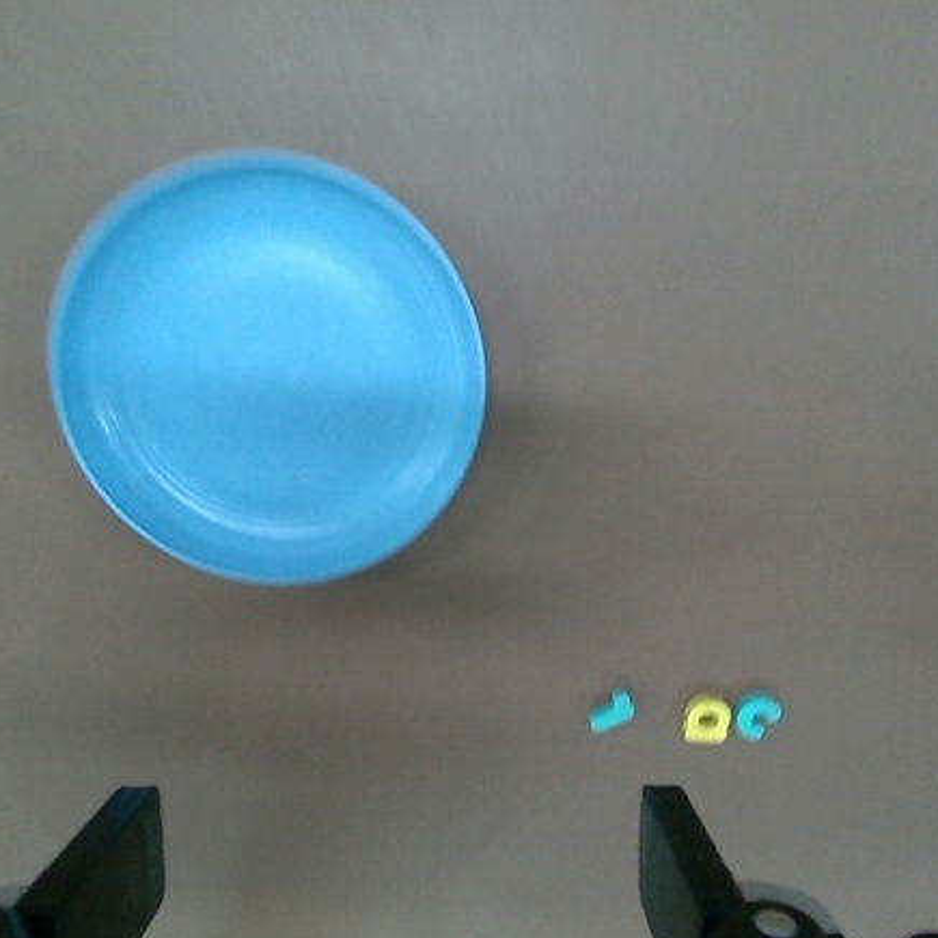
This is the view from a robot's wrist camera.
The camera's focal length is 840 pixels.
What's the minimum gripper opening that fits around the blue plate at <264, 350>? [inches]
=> Roughly 7.7 inches.
